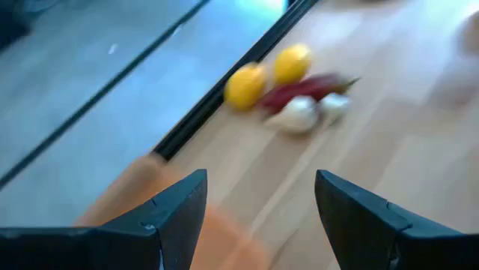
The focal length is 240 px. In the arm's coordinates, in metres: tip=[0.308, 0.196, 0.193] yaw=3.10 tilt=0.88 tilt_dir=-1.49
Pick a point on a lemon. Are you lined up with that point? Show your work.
Lemon: at (247, 82)
Spot straight below the gripper: (276, 239)
Offset right in the picture ≈ -0.025 m
Offset up in the picture ≈ 0.199 m
Picture right, in the arm's axes = (cos(yaw), sin(yaw)) = (cos(3.10), sin(3.10)) = (-0.999, 0.042)
Picture up, in the arm's axes = (-sin(yaw), cos(yaw)) = (-0.042, -0.999)
Move = offset right × picture right + offset up × picture up = -0.025 × (-0.999, 0.042) + 0.199 × (-0.042, -0.999) = (0.017, -0.200) m
New position = tip + move = (0.308, 0.196) + (0.017, -0.200) = (0.325, -0.004) m
Length of the move = √(0.017² + (-0.200)²) = 0.201 m
Lined up (within 0.02 m)? 0.201 ≥ 0.02, so no
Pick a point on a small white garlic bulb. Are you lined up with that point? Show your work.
Small white garlic bulb: at (295, 120)
Spot straight below the gripper: (276, 239)
Offset right in the picture ≈ 0.035 m
Offset up in the picture ≈ 0.141 m
Picture right, in the arm's axes = (cos(yaw), sin(yaw)) = (cos(3.10), sin(3.10)) = (-0.999, 0.042)
Picture up, in the arm's axes = (-sin(yaw), cos(yaw)) = (-0.042, -0.999)
Move = offset right × picture right + offset up × picture up = 0.035 × (-0.999, 0.042) + 0.141 × (-0.042, -0.999) = (-0.041, -0.139) m
New position = tip + move = (0.308, 0.196) + (-0.041, -0.139) = (0.267, 0.057) m
Length of the move = √((-0.041)² + (-0.139)²) = 0.145 m
Lined up (within 0.02 m)? 0.145 ≥ 0.02, so no
